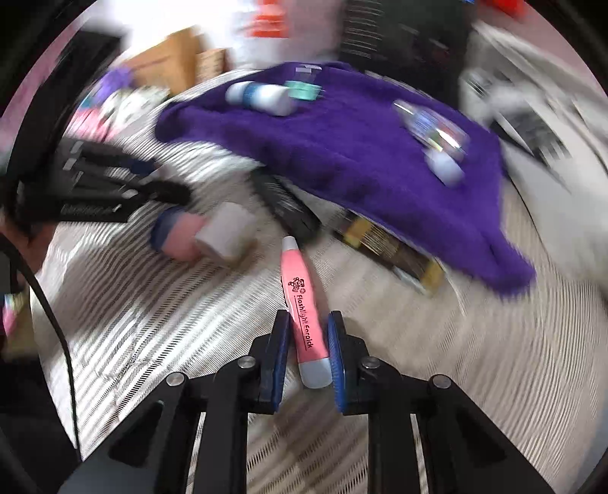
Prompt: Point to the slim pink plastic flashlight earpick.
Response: (304, 304)

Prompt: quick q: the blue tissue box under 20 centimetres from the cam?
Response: I'd need a view that shows the blue tissue box, and this one doesn't.

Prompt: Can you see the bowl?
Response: no

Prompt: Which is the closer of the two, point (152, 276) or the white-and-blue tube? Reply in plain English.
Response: Closer: point (152, 276)

